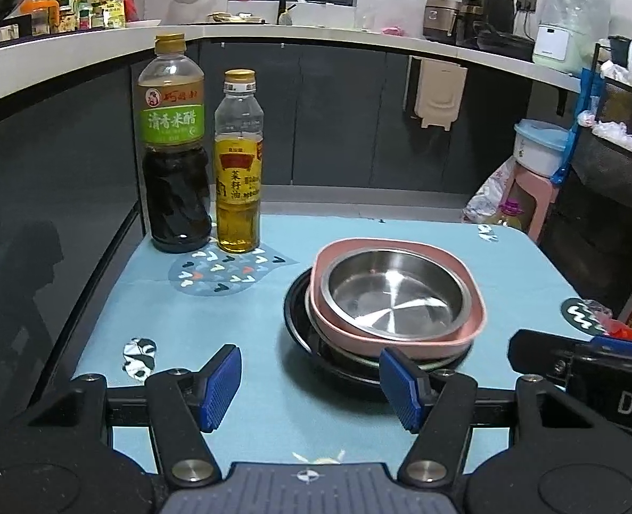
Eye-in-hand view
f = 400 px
Question: How far away does the pink dish at column 468, row 325 sit from the point where this was shot? A rough figure will do.
Answer: Approximately 11 in.

Question: Compare point column 520, row 22 with the steel bowl at column 396, row 293: which one is closer to the camera?
Answer: The steel bowl at column 396, row 293.

Question: Which one's nearer, the black plate at column 297, row 315 or point column 287, row 91?
Answer: The black plate at column 297, row 315.

Question: Is it point column 459, row 140 or point column 555, row 290 that's farther from the camera?
Answer: Point column 459, row 140.

Question: please estimate depth for point column 33, row 241
A rough figure will do.
Answer: Approximately 15 in.

Question: How far does point column 495, row 151 lie from the point of view of this shot? A rough figure will do.
Answer: Approximately 65 in.

Question: How long would a straight line from the black plate at column 297, row 315 to the pink dish at column 468, row 325 be? A rough figure will do.
Answer: Approximately 5 in.

